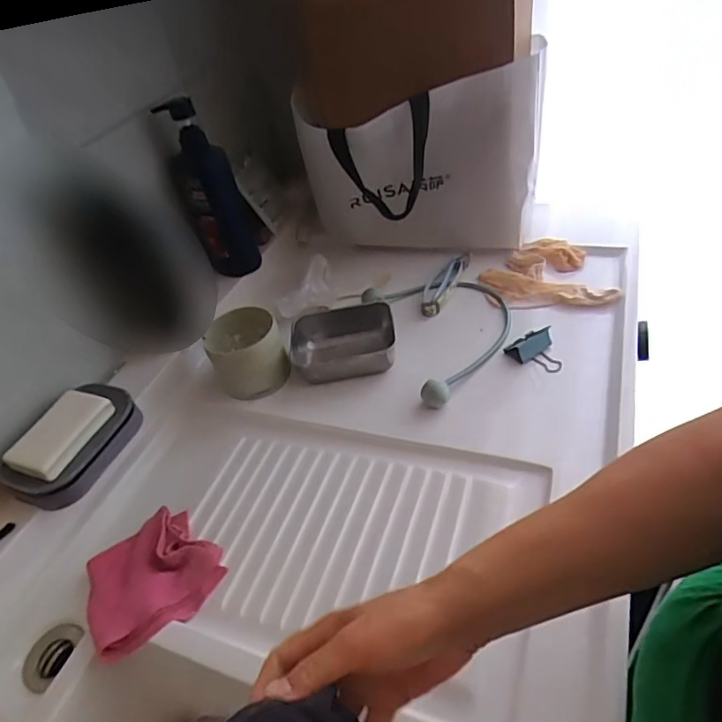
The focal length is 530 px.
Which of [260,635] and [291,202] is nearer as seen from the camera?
[260,635]

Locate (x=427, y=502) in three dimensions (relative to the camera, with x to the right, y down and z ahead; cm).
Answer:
(7.1, 15.0, 56.5)

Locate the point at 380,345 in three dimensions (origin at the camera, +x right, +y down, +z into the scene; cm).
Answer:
(2.8, -2.2, 75.0)

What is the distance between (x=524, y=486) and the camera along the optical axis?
1.793ft

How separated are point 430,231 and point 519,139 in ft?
0.662

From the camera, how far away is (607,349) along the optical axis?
0.690m

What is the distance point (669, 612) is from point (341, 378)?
16.75 inches

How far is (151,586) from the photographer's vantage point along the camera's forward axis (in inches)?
20.38

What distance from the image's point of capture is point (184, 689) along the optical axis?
56.1 centimetres

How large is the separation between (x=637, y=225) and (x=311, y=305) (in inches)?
20.60

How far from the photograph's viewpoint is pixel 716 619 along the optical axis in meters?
0.316

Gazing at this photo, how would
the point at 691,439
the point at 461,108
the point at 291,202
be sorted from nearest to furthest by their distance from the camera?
the point at 691,439, the point at 461,108, the point at 291,202

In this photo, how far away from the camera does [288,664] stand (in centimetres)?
34.4

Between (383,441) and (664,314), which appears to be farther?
(664,314)

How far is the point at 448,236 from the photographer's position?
892mm

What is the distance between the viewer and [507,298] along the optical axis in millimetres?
758

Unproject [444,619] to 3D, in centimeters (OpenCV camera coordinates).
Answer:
(5.0, 15.6, 32.1)

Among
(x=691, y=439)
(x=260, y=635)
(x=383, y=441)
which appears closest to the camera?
(x=691, y=439)

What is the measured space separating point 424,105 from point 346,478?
47.5cm

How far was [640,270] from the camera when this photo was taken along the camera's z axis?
814mm

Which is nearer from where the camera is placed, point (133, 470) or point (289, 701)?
point (289, 701)

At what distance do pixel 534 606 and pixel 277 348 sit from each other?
42.1 centimetres

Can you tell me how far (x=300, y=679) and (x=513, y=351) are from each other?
46.0cm
